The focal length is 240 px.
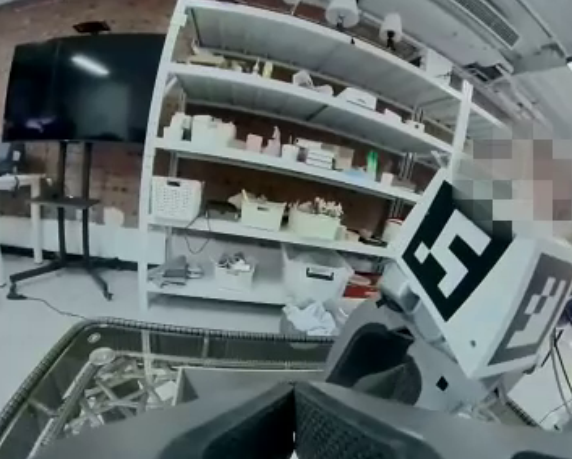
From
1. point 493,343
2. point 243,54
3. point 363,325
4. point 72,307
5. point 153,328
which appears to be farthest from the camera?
point 243,54

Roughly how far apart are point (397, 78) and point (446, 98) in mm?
408

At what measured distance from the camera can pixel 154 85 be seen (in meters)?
1.296

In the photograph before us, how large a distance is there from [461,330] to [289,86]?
4.780 feet

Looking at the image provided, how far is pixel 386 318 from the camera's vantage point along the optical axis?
15.3 cm

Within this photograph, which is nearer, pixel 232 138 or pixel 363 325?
pixel 363 325

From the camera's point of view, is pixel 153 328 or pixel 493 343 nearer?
pixel 493 343

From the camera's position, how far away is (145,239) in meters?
1.278

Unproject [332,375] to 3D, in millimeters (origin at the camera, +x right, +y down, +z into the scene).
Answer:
(39, 119, 176)

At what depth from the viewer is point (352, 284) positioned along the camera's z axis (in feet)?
5.562

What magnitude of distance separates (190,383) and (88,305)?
5.192 ft

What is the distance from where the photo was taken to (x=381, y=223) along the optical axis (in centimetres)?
220.2

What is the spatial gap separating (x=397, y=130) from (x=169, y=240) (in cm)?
183.4

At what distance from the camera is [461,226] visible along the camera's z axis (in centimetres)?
9.3

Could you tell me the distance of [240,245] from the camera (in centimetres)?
193.7

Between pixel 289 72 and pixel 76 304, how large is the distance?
2.238 m

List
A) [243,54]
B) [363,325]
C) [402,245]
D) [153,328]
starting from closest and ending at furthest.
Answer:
[402,245] → [363,325] → [153,328] → [243,54]

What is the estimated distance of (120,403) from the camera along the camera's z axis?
0.588ft

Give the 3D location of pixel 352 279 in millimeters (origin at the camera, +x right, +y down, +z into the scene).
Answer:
(509, 378, 1794)

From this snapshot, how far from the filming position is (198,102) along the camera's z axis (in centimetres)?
171.3

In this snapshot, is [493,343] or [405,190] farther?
[405,190]

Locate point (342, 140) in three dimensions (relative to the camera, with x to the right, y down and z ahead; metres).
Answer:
(0.473, -0.763, 2.021)

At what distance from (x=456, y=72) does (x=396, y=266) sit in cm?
308.2
